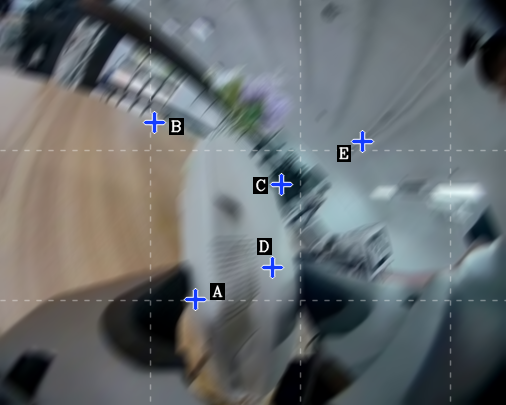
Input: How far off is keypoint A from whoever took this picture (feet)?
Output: 0.2
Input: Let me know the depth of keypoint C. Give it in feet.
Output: 7.0
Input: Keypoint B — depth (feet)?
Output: 1.3
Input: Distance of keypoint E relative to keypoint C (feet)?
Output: 11.2
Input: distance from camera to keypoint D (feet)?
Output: 0.2
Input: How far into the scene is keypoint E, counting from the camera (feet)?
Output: 11.0
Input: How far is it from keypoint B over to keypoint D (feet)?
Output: 1.9
